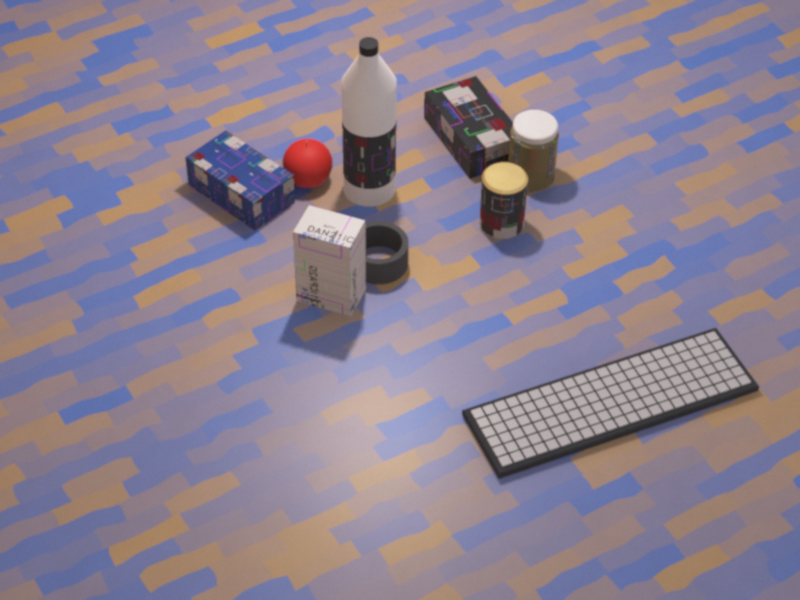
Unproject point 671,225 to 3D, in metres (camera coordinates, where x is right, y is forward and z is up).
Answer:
(0.450, 2.833, 0.123)

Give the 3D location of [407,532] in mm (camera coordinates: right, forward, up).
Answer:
(11, 2409, -328)

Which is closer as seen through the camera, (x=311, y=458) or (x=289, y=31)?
(x=311, y=458)

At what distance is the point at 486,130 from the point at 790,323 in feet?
1.99

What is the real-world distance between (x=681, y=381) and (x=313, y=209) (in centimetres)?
61.8

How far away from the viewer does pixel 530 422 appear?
2.52m

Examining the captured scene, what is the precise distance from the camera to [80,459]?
2.49 meters

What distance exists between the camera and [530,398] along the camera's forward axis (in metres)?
2.56

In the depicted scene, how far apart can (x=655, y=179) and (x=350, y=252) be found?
0.62 m

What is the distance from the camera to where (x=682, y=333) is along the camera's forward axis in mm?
2670

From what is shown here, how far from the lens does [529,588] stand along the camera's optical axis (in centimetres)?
234.8

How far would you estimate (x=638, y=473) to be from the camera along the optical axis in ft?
8.15

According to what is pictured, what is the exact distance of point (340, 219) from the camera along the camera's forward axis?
8.577 feet

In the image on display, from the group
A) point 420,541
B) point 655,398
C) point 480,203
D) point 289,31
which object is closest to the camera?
point 420,541

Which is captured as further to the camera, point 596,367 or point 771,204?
point 771,204

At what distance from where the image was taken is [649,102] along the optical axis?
9.987 feet

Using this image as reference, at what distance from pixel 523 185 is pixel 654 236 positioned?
0.812 ft
